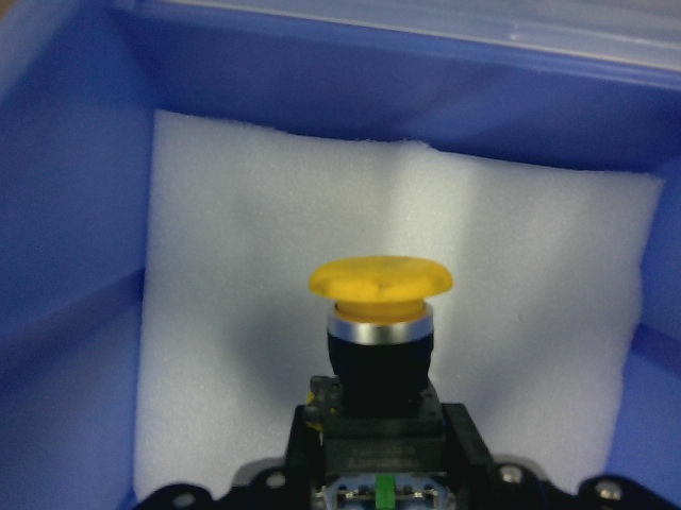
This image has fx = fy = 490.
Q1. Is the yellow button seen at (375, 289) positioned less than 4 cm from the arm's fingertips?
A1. No

